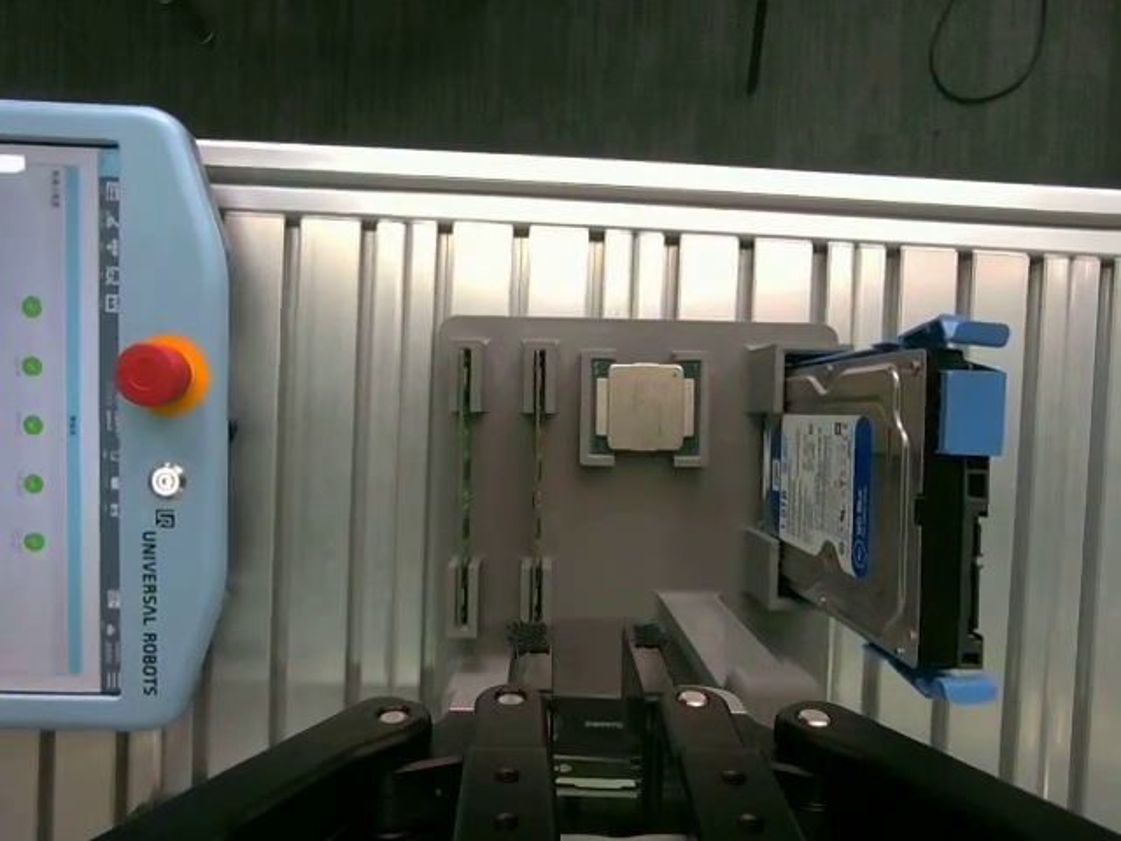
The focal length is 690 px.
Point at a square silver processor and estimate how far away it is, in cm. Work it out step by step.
Position in the image: (643, 402)
Endpoints: (596, 407), (692, 407)
Span in pixels = 692 - 596 = 96 px
Real span ≈ 4.8 cm
Depth = focal length * real span / span in pixels = 690 * 4.8 / 96 = 34.5 cm
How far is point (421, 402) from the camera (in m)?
0.36
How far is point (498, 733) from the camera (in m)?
0.10
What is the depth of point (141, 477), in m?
0.32
